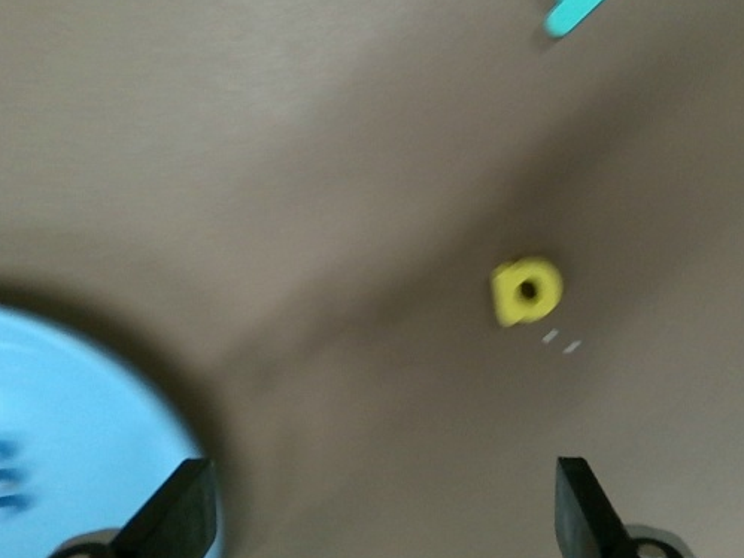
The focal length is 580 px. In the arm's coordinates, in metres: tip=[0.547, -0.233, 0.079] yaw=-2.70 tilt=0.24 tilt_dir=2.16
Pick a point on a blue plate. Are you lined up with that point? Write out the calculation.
Blue plate: at (58, 442)
Spot straight below the gripper: (391, 334)
Error right in the image ≈ -0.143 m
Error up in the image ≈ -0.041 m
Image right, in the arm's axes = (cos(yaw), sin(yaw)) = (cos(-2.70), sin(-2.70)) = (-0.904, -0.427)
Image up, in the arm's axes = (-sin(yaw), cos(yaw)) = (0.427, -0.904)
Move = error right × image right + error up × image up = -0.143 × (-0.904, -0.427) + (-0.041) × (0.427, -0.904) = (0.112, 0.098) m
New position = tip + move = (0.547, -0.233) + (0.112, 0.098) = (0.659, -0.135) m
Length of the move = √(0.112² + 0.098²) = 0.149 m
Lined up (within 0.02 m)? 0.149 ≥ 0.02, so no
